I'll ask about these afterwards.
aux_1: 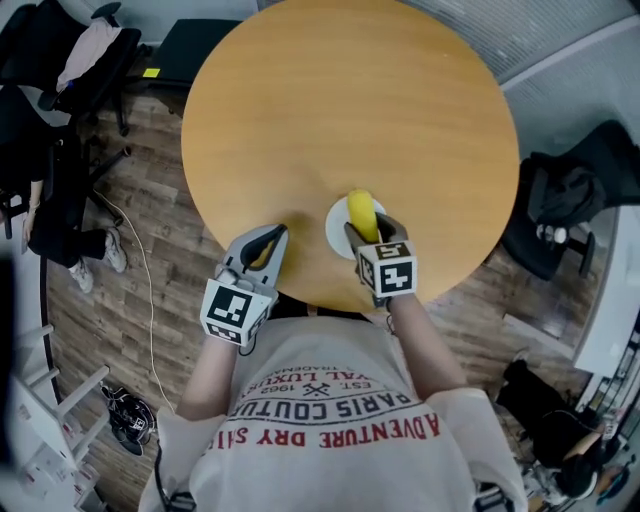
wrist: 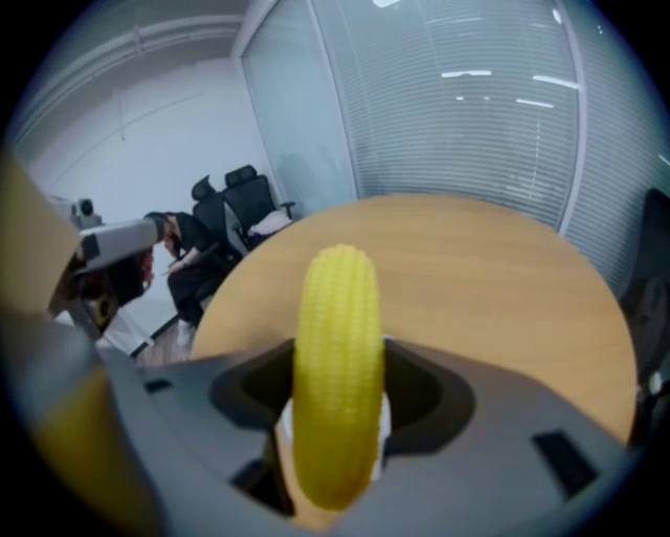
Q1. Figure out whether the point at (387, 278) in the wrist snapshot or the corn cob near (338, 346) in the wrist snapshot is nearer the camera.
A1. The corn cob near (338, 346) in the wrist snapshot.

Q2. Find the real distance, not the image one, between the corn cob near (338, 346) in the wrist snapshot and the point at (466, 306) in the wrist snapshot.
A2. Approx. 0.219 m.

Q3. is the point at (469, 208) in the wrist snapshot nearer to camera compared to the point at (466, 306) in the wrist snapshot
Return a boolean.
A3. False

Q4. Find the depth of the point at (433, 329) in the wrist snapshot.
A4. Approx. 0.177 m.

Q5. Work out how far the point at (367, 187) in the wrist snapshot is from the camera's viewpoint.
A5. Approx. 0.882 m.

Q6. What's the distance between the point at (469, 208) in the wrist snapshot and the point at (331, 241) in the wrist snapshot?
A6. Approx. 0.508 m.

